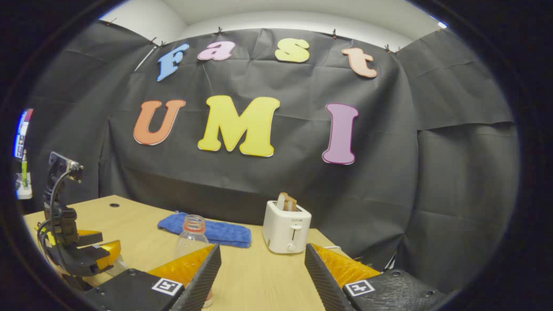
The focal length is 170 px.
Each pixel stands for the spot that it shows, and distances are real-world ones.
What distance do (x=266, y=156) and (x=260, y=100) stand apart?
11.96 inches

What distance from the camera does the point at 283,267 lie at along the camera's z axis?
1.243 feet

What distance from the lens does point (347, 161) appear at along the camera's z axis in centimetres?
68.5

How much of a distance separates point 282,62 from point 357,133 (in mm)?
606

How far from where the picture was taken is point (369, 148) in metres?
0.69

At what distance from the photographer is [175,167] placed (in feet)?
2.37

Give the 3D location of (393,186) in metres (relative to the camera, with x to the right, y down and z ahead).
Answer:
(0.542, 0.142, 0.638)

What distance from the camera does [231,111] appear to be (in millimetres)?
771

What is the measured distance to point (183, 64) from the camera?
2.878 feet

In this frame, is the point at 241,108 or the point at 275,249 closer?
the point at 275,249

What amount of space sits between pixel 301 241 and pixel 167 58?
5.128 ft

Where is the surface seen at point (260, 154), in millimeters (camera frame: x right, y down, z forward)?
(-68, -6, 726)

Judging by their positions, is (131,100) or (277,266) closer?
(277,266)

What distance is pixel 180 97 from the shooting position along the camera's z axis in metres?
0.82

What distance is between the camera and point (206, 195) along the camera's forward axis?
705mm

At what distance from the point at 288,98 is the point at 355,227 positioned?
0.74m

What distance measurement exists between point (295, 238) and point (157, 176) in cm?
73.3

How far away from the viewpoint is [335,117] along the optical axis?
0.71 metres

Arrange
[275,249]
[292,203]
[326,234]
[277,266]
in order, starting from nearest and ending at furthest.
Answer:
1. [277,266]
2. [275,249]
3. [292,203]
4. [326,234]

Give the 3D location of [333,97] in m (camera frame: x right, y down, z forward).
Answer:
(0.279, -0.324, 0.762)

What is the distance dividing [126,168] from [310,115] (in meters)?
1.07

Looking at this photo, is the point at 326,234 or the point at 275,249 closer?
the point at 275,249

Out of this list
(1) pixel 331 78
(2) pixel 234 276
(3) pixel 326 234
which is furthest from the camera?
(1) pixel 331 78
